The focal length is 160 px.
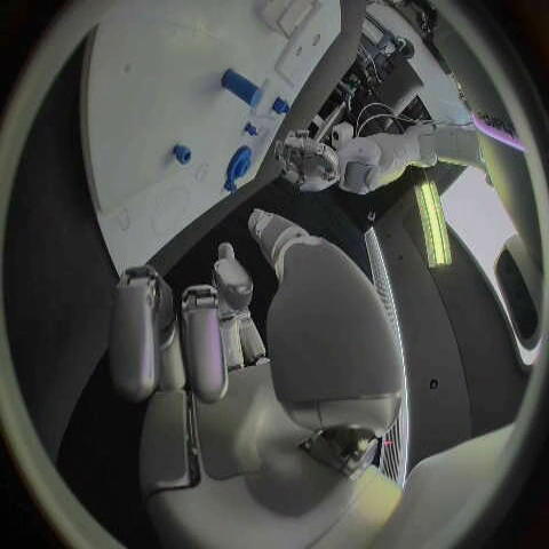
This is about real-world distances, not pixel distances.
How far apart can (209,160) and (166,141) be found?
89 millimetres

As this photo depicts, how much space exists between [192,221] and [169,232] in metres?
0.066

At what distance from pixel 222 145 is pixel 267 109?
4.11 inches

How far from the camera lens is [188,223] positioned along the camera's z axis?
0.239 metres

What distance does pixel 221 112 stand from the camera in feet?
0.449

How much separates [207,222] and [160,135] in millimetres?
246

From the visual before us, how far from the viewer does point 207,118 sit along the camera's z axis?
4.95 inches

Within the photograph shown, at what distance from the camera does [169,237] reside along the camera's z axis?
0.207 metres

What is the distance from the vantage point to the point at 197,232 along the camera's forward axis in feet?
1.015

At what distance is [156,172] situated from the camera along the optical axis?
0.112 meters

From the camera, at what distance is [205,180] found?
206 millimetres

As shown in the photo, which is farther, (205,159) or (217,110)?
(205,159)

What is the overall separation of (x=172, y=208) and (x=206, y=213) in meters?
0.127

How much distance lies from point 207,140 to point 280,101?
15.1 cm

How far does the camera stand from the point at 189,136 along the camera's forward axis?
4.81 inches

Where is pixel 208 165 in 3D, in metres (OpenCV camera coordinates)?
(-0.091, -0.124, 0.189)

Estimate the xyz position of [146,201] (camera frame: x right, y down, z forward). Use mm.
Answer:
(-131, -60, 123)

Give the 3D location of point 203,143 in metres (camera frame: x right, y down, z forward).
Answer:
(-0.082, -0.124, 0.148)

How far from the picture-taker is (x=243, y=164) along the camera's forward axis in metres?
0.258
